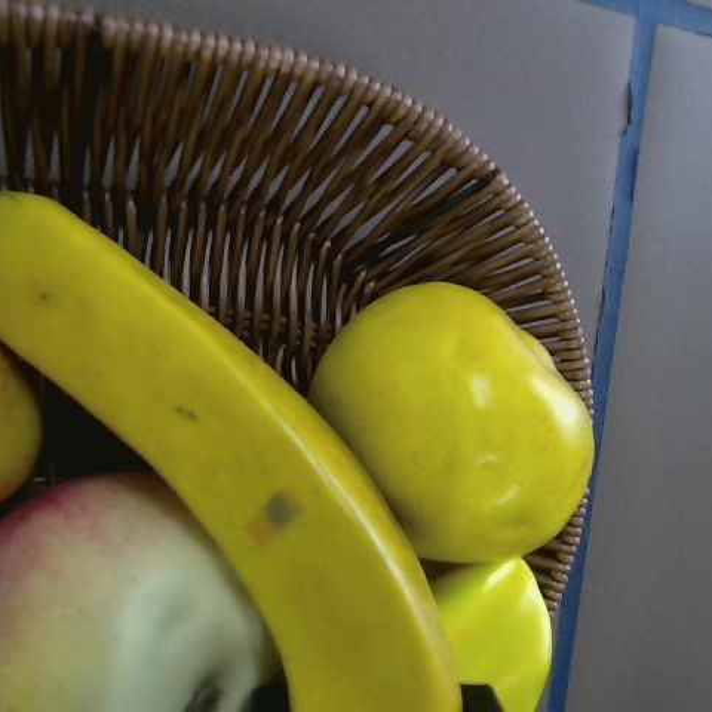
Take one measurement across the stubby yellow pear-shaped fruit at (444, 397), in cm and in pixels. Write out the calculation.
Real size ≈ 7.5 cm
Endpoints: (376, 301), (545, 541)
Size in the image = √((545 − 376)² + (541 − 301)²) = 294 px
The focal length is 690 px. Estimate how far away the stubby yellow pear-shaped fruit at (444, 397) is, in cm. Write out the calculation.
Depth = focal length × real size / size in the image = 690 × 7.5 / 294 = 17.6 cm
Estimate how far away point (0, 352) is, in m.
0.138
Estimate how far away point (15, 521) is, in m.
0.132
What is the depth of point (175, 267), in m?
0.194
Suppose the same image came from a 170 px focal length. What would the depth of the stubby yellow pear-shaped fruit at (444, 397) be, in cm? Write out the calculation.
Depth = focal length × real size / size in the image = 170 × 7.5 / 294 = 4.3 cm
